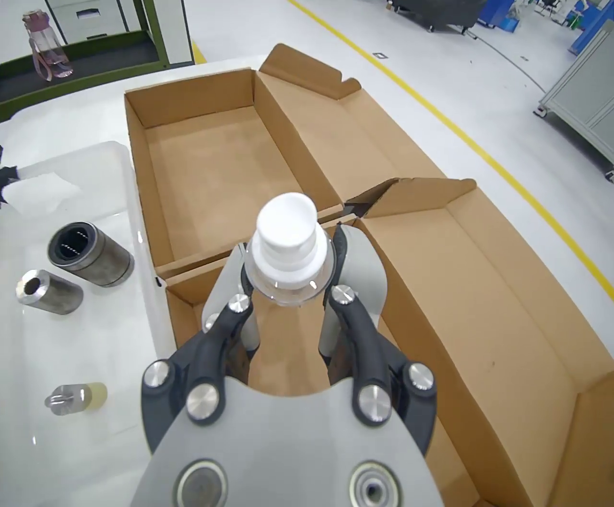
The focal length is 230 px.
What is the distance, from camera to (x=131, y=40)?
869 millimetres

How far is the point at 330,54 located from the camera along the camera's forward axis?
1962mm

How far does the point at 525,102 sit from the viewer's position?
7.033ft

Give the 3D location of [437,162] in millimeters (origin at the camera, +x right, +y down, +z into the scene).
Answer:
(848, -503, 1369)

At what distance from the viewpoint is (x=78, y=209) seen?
288 millimetres

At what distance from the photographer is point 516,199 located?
52.23 inches

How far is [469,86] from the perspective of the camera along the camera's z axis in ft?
6.76

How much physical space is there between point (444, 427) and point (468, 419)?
0.148 feet

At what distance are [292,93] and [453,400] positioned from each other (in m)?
0.49

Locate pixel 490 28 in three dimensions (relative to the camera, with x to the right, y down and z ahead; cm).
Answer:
(347.4, -392.3, 362.2)

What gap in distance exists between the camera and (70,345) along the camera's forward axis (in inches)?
9.52

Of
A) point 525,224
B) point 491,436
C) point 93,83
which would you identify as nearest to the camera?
point 491,436

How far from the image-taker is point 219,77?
0.38m

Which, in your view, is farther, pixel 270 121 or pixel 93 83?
pixel 93 83

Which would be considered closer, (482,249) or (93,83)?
(482,249)

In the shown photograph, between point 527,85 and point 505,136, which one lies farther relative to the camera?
point 527,85

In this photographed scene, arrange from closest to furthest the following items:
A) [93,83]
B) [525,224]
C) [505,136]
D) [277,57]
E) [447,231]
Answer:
[447,231]
[277,57]
[93,83]
[525,224]
[505,136]

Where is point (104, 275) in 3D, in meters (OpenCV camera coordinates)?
(-0.219, 0.034, 0.249)

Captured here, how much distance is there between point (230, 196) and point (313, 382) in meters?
0.27

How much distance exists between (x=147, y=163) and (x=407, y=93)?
6.941 ft

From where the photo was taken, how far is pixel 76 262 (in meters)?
0.21

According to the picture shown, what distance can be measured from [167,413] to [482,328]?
0.30 meters

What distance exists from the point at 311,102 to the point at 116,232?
0.38 m
